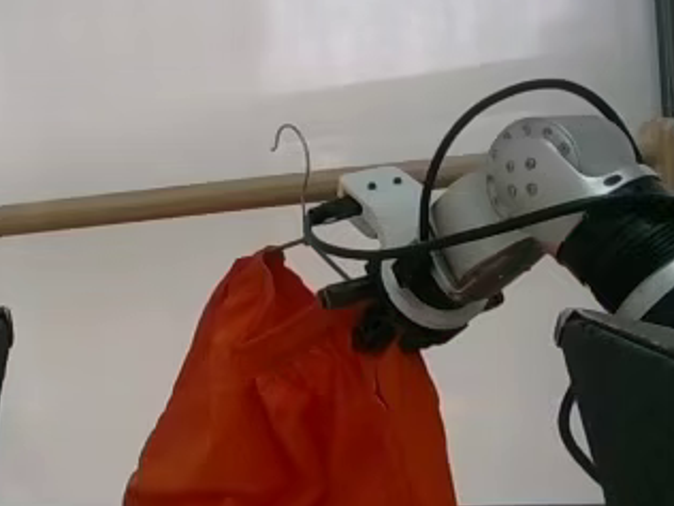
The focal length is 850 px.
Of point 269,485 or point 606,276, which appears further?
point 269,485

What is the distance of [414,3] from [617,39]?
0.258 m

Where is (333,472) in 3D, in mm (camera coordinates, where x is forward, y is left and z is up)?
(594, 3, -156)

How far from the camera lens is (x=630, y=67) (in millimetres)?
1139

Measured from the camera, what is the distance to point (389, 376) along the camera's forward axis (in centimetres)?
54.9

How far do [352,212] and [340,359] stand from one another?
0.117 meters

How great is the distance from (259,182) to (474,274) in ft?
0.696

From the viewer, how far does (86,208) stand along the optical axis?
68.3 cm

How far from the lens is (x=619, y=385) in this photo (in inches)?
3.88

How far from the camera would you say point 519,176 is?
43.9cm

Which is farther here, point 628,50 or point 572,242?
point 628,50

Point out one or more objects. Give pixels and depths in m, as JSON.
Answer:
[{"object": "wooden clothes rail", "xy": [165, 206], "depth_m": 0.643}]

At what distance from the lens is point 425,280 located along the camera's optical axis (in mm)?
485

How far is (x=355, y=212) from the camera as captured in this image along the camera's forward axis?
1.722 feet

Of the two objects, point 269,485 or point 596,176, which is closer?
point 596,176

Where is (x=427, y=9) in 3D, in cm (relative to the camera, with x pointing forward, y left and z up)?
(113.9, -11.4, 31.7)

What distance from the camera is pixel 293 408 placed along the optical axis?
23.42 inches
